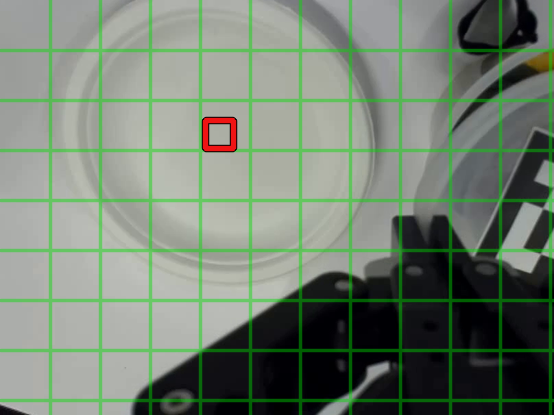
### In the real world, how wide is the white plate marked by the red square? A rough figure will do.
6 inches

